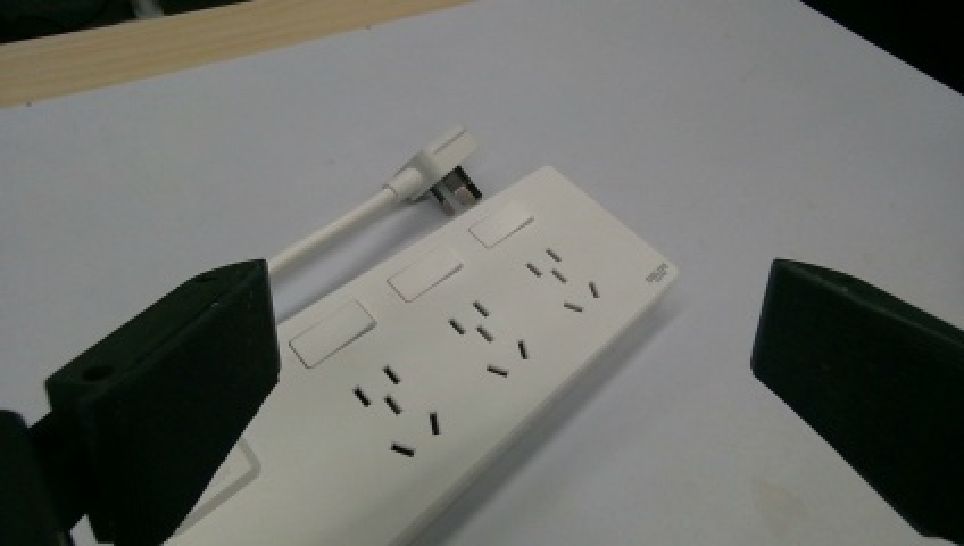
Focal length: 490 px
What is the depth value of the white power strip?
approx. 6.8 in
